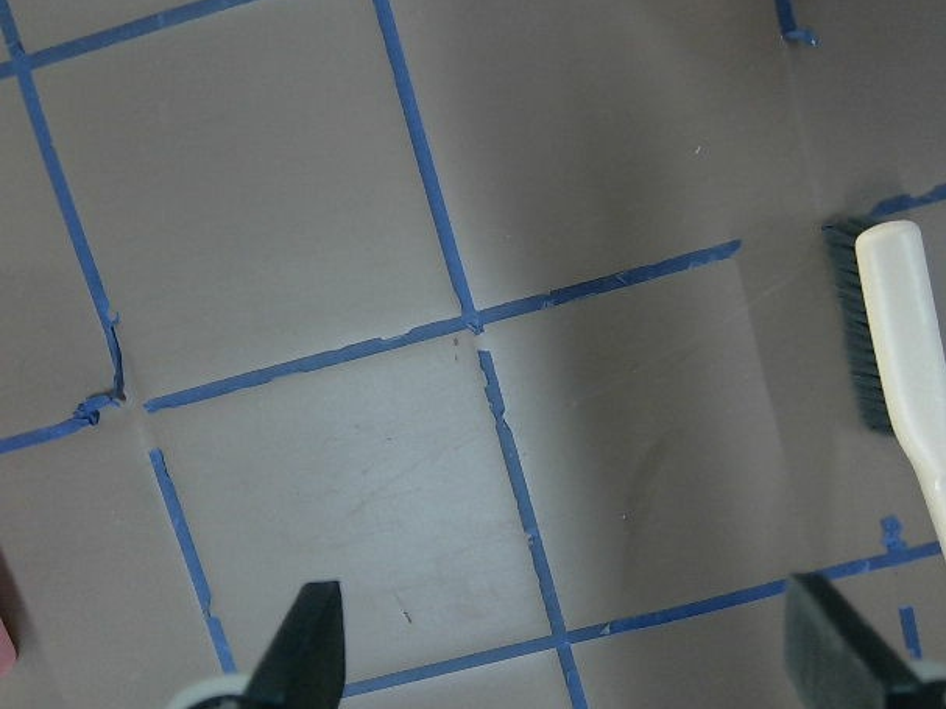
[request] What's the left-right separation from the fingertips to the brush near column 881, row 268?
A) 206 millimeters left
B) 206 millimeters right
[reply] B
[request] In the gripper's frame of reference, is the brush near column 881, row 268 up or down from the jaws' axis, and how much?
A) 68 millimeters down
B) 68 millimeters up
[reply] B
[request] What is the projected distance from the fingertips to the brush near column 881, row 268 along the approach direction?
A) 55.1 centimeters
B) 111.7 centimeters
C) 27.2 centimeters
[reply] C
